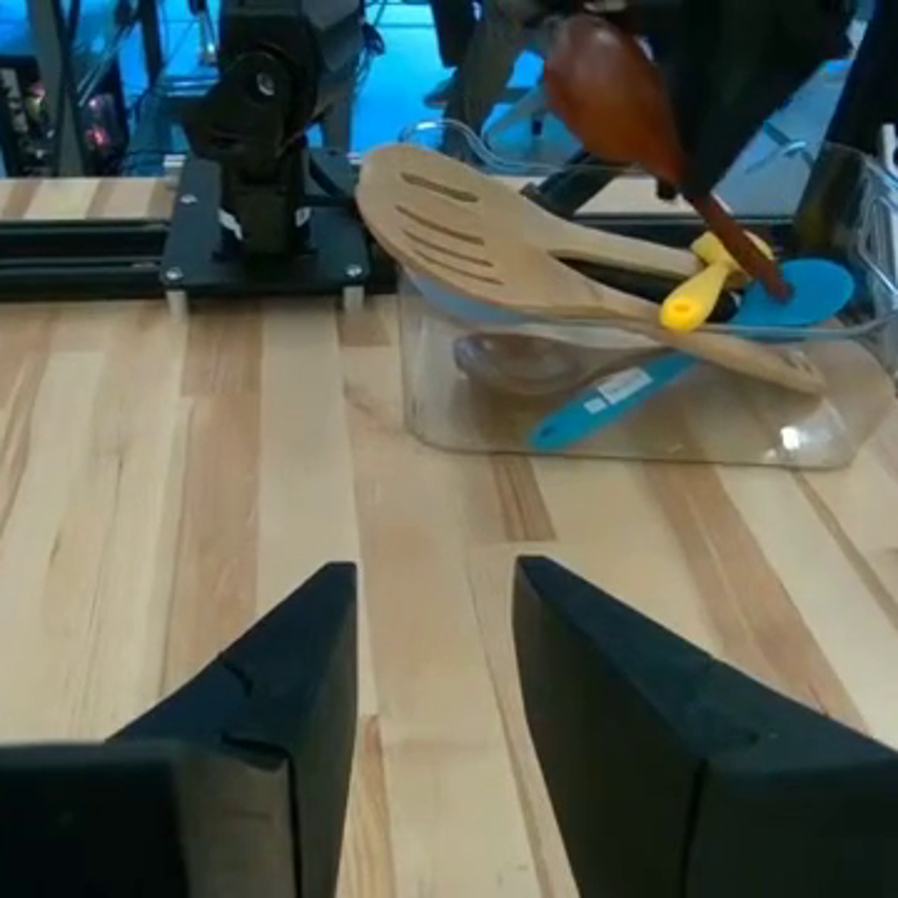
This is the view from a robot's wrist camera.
If this image were projected onto a thin screen and watched from behind the screen, would the blue silicone spoon near (821, 283) appear to the right or left of the wooden slotted turner near (445, 235)?
a. left
b. right
=> a. left
If this photo were rotated 90 degrees clockwise, would the blue silicone spoon near (821, 283) end up above or below the wooden slotted turner near (445, 235)?
a. below
b. above
=> a. below
